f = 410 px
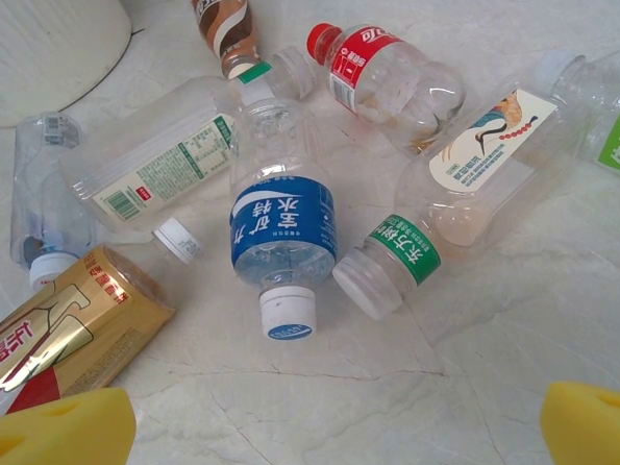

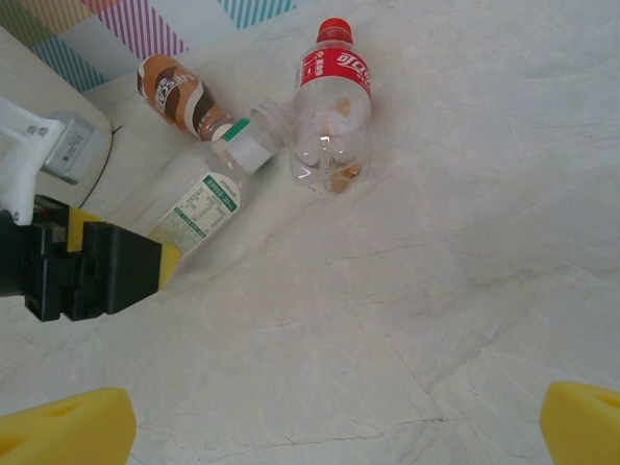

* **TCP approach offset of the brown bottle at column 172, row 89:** 362 mm
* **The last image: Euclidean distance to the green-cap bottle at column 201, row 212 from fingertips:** 261 mm
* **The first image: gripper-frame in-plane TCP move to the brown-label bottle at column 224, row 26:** Left 98 mm; up 93 mm
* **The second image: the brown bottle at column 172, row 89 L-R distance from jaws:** Left 157 mm
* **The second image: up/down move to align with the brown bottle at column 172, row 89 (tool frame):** Up 39 mm
